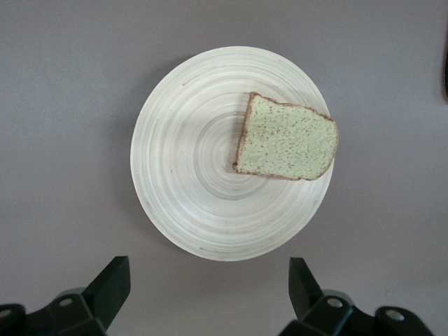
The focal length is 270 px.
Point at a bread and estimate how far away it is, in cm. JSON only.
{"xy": [288, 140], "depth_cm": 39.8}
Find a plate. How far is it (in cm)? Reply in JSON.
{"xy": [220, 213], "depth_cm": 41.3}
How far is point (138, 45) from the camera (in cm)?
35.1
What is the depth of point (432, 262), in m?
0.61
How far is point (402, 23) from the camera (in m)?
0.46
